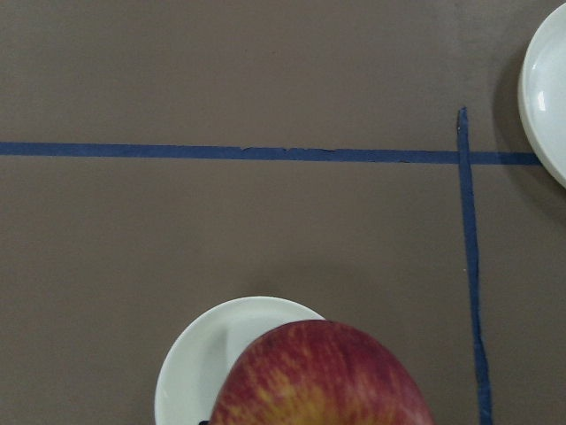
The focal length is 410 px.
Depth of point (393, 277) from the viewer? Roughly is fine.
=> 29 centimeters.
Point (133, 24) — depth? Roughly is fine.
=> 32 centimeters.
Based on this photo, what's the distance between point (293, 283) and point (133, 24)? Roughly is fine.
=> 23 centimeters.
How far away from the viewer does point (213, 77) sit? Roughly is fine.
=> 31 centimeters.
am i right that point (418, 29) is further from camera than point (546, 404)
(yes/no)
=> Yes.
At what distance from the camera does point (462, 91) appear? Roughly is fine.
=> 32 centimeters.
